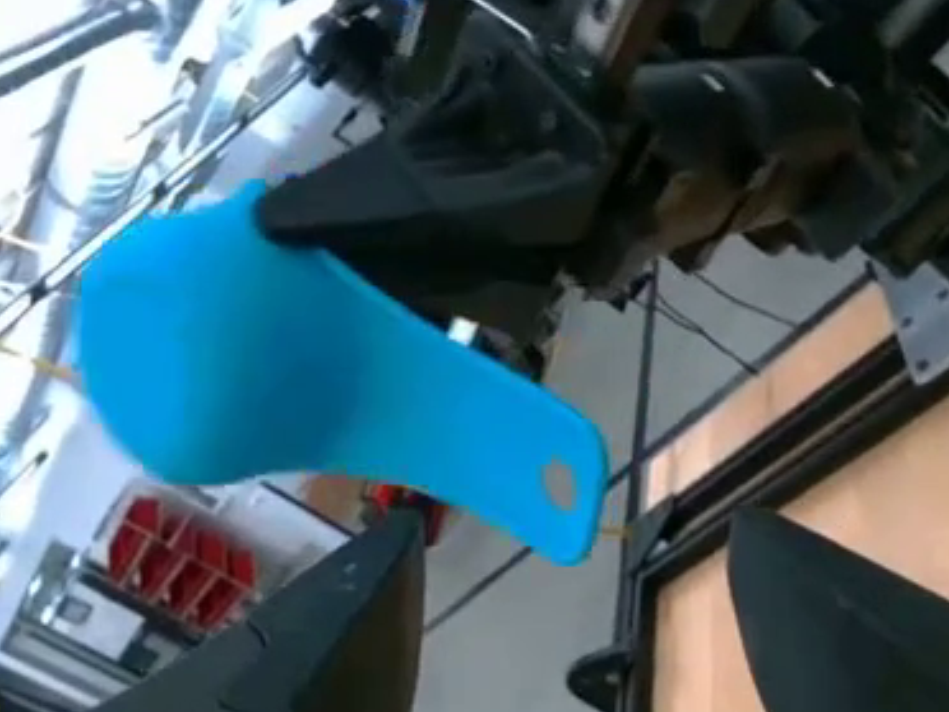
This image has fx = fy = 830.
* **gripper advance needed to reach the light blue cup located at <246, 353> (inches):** 3
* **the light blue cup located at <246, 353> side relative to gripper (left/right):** left
